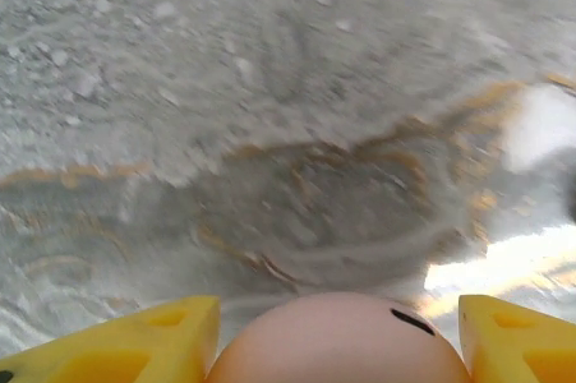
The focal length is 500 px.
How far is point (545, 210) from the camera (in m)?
0.109
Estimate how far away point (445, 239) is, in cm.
11.1
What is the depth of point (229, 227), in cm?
11.2
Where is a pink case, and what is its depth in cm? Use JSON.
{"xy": [336, 378], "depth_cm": 7.1}
